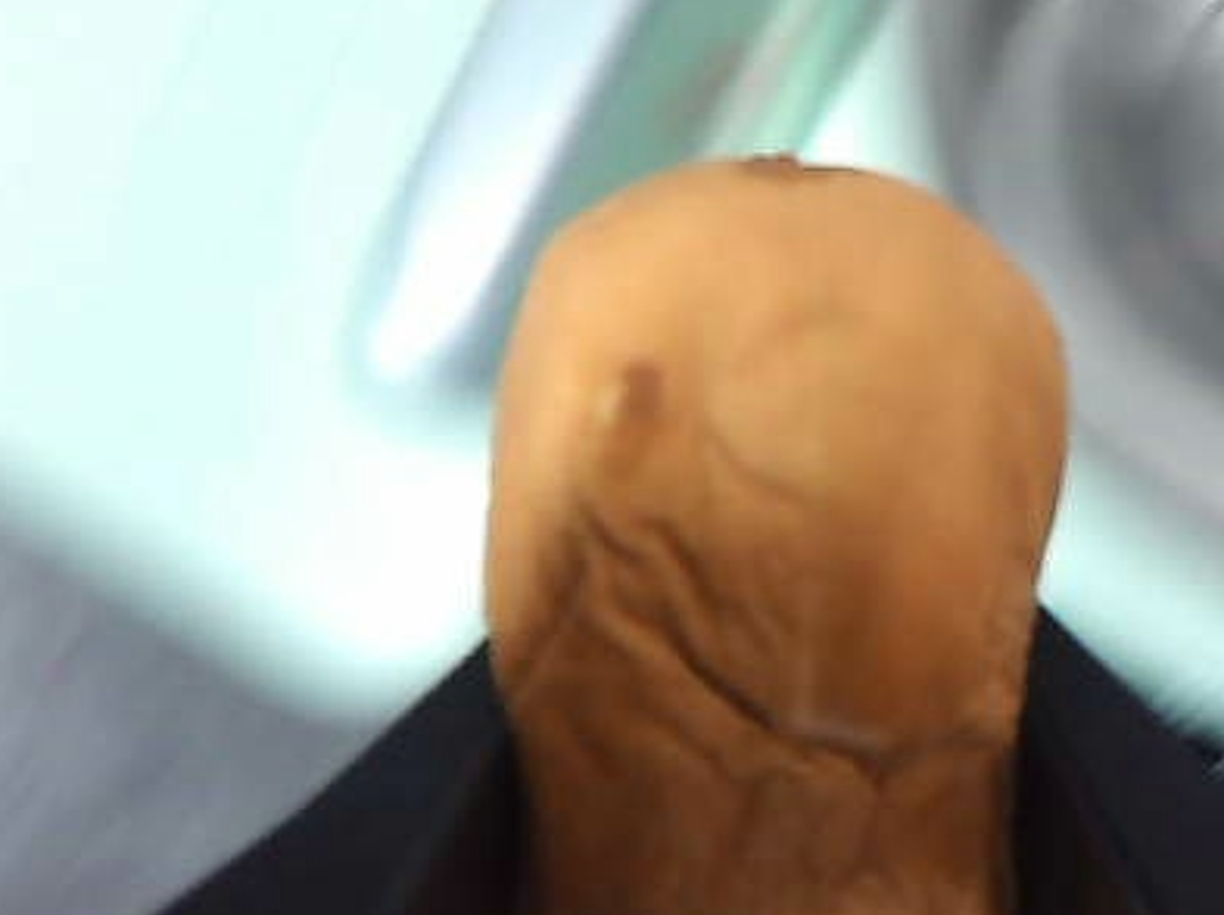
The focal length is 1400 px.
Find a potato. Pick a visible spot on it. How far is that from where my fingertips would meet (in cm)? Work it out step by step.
Where the fingertips would meet: pixel (765, 643), depth ≈ 12.3 cm
Potato: pixel (773, 561), depth ≈ 7.9 cm
Ahead = object depth - fingertip depth = 7.9 - 12.3 = -4.4 cm
Right of the fingertips ≈ 0.0 cm
Down from the fingertips ≈ -1.5 cm
Distance = √(ahead² + right² + down²) = √((-4.4)² + 0.0² + (-1.5)²) = 4.6 cm
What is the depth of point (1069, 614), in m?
0.255
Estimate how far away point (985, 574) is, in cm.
8.4
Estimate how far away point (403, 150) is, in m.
0.243
